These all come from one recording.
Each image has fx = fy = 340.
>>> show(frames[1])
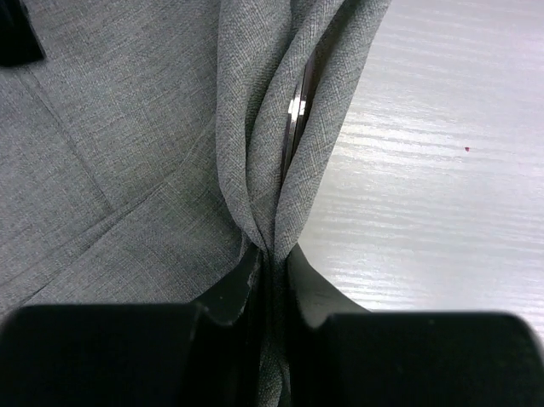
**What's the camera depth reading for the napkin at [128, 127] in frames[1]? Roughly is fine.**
Approx. 0.15 m

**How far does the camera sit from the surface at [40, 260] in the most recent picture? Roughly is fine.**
Approx. 0.15 m

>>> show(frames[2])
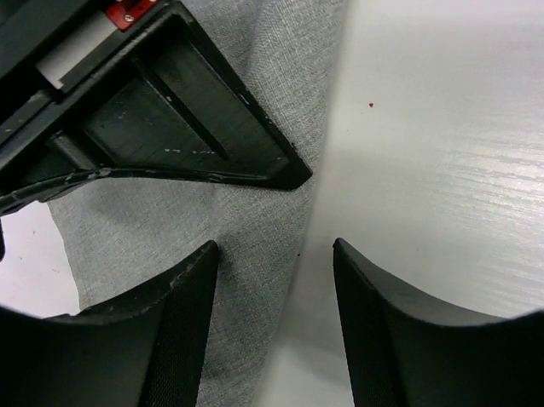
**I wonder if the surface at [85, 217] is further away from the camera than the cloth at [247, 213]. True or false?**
True

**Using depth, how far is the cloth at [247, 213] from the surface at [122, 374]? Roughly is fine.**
Approx. 0.10 m

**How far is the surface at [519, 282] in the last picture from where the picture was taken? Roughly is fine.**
Approx. 0.12 m

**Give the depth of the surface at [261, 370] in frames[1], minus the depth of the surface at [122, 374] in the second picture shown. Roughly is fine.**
0.06 m

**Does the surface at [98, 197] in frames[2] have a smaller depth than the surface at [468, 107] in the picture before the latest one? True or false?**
False

